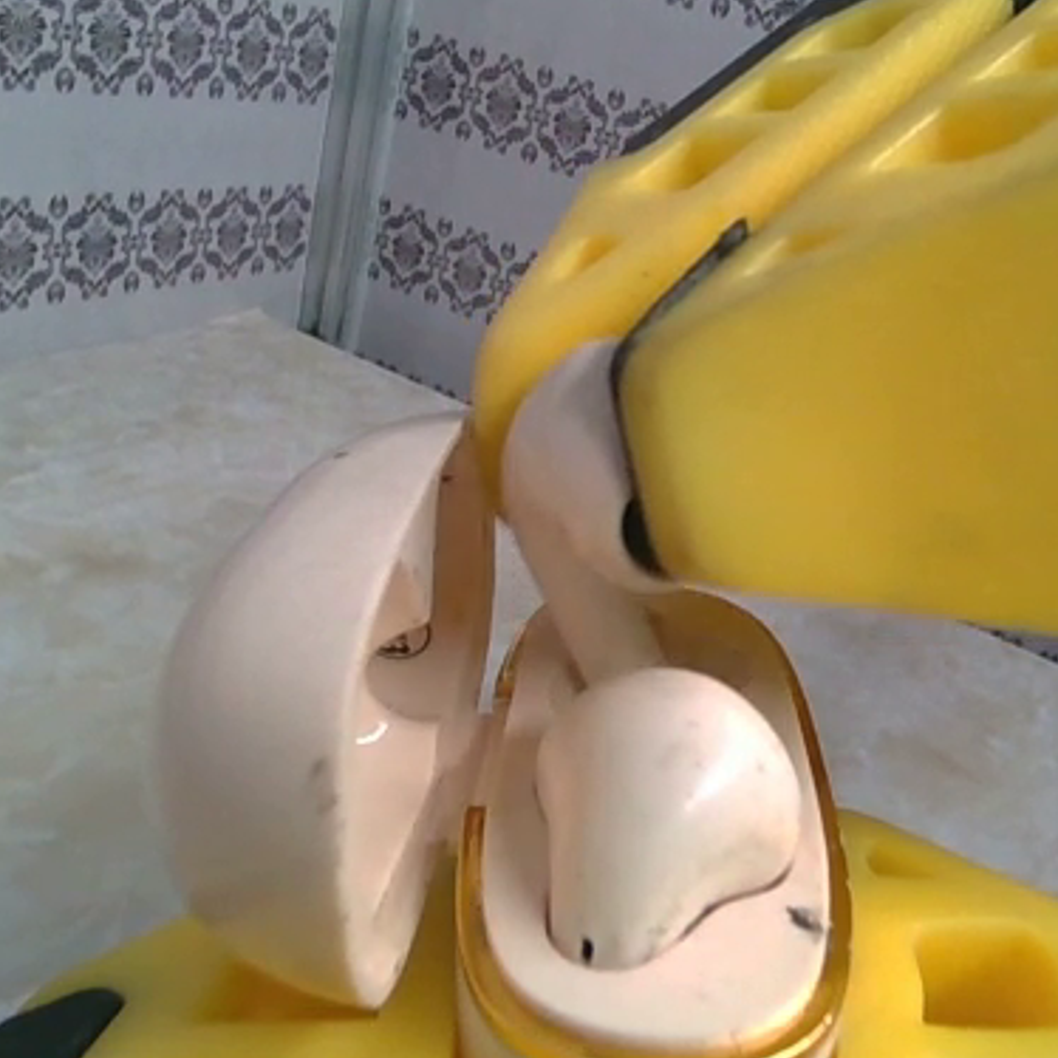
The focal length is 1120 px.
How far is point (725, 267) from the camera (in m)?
0.069
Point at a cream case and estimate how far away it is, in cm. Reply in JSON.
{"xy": [326, 742], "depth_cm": 6.6}
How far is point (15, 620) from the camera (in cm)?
47.0
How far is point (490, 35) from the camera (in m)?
0.823
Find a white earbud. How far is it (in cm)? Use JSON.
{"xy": [666, 779], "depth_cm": 6.8}
